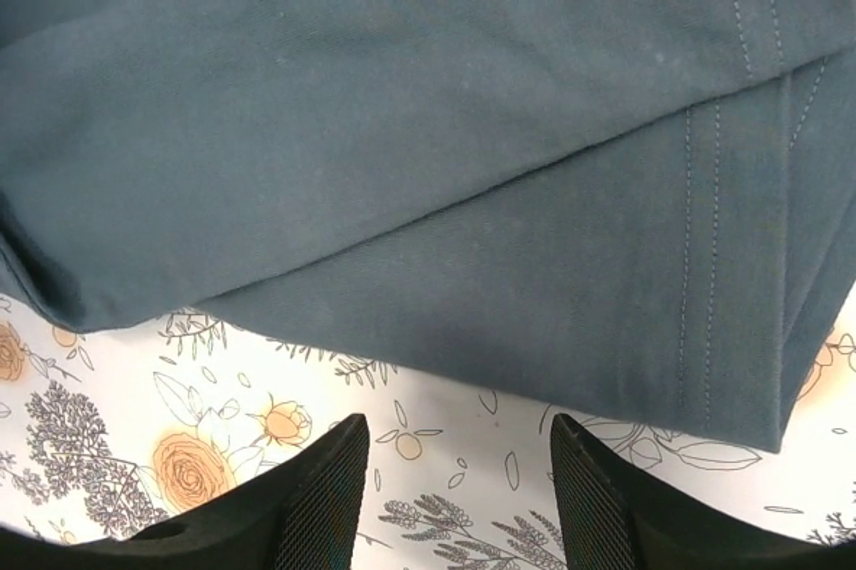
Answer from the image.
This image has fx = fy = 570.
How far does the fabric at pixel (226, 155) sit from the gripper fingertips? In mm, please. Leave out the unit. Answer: 108
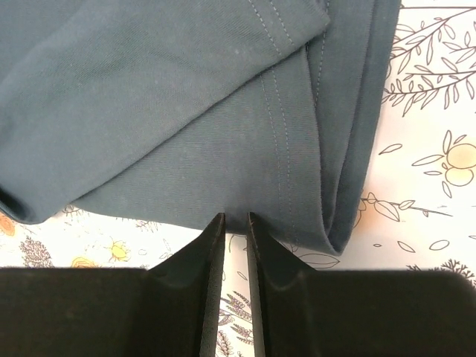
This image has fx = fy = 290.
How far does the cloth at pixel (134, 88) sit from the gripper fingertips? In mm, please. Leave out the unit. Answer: 85
